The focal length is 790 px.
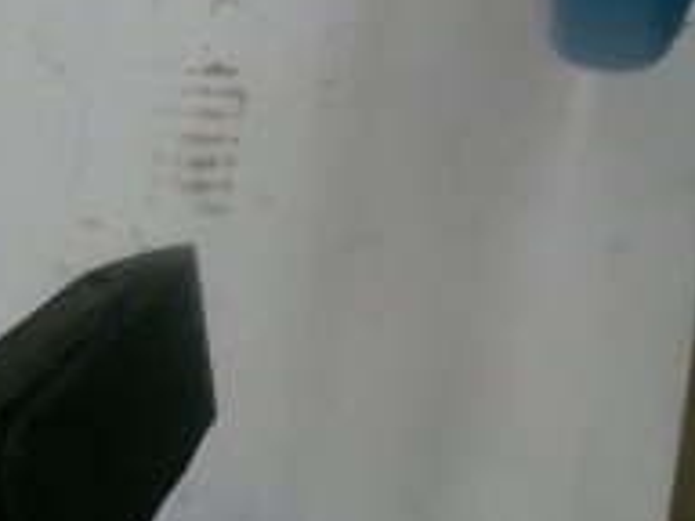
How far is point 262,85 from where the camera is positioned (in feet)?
1.26

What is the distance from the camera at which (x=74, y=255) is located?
40.7cm

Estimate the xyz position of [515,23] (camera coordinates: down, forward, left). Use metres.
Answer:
(-0.112, 0.358, -0.079)

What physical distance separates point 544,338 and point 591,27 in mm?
204

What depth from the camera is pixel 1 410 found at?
6.8 cm

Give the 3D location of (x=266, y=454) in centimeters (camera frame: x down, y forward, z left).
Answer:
(9.1, 38.7, 3.6)

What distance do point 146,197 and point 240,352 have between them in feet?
0.29

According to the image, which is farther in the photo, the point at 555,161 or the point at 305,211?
the point at 305,211

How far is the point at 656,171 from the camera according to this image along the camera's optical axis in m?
0.34

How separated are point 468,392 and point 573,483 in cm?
6.4

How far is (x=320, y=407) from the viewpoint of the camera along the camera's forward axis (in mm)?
381

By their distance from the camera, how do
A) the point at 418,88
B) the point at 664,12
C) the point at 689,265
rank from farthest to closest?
the point at 418,88 > the point at 689,265 > the point at 664,12

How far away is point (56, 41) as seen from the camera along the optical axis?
406 mm

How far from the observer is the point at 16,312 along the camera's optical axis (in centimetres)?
41.3

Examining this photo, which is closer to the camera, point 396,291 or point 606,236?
point 606,236

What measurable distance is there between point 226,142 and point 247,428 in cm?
13.6

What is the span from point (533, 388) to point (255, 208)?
0.514 ft

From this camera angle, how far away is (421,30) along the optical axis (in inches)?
14.50

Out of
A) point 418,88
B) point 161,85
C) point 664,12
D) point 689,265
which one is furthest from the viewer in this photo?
point 161,85

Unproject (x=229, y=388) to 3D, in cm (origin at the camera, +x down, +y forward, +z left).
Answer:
(6.0, 39.0, 5.3)

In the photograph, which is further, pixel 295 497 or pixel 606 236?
pixel 295 497

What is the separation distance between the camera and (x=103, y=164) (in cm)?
40.3

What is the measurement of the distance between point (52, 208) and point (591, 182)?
0.26 meters
